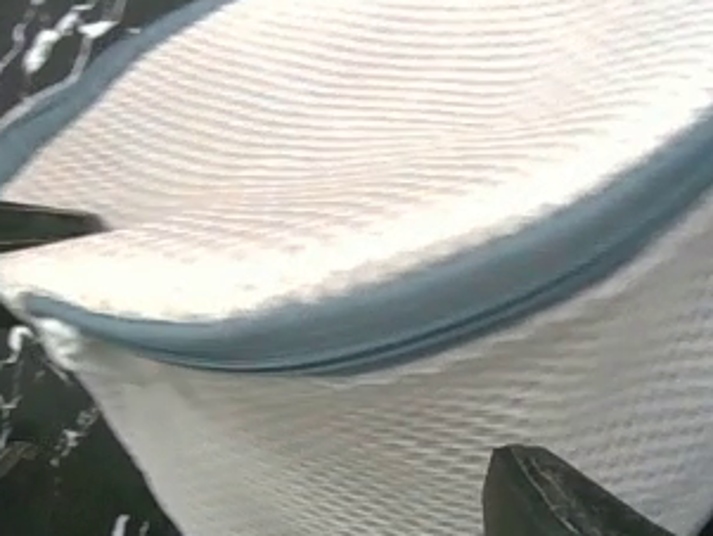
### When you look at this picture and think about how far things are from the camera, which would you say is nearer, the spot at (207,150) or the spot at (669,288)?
spot at (669,288)

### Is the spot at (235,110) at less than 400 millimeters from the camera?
yes

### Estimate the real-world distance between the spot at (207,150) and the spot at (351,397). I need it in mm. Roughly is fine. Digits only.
62

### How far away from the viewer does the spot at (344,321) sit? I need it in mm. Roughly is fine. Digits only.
137

